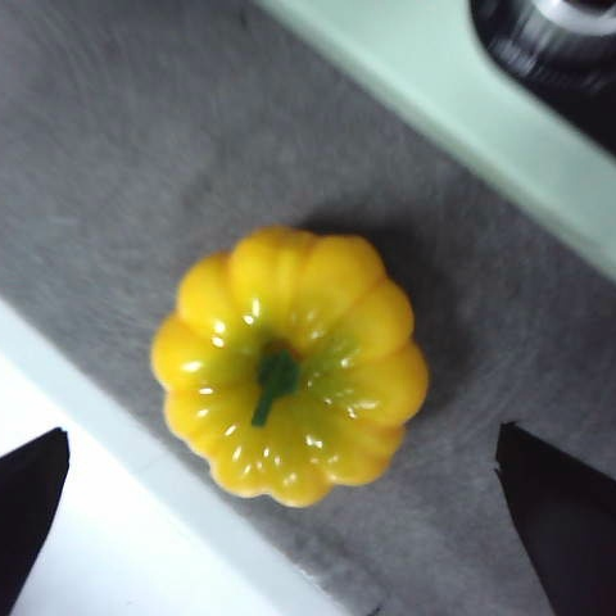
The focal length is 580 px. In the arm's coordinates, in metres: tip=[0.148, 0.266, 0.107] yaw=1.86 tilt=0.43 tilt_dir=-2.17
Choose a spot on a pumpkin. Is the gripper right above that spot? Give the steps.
Pumpkin: at (288, 363)
Going straight down, the gripper lands at: (327, 404)
Gap right in the picture ≈ -0.011 m
Gap up in the picture ≈ 0.012 m
Picture right, in the arm's axes = (cos(yaw), sin(yaw)) = (cos(1.86), sin(1.86)) = (-0.285, 0.958)
Picture up, in the arm's axes = (-sin(yaw), cos(yaw)) = (-0.958, -0.285)
Move = gap right * picture right + gap up * picture up = -0.011 * (-0.285, 0.958) + 0.012 * (-0.958, -0.285) = (-0.008, -0.014) m
Goal = tip + move = (0.148, 0.266) + (-0.008, -0.014) = (0.140, 0.252) m
Length of the move = sqrt((-0.008)^2 + (-0.014)^2) = 0.016 m
Lined up (within 0.02 m)? 0.016 < 0.02, so yes
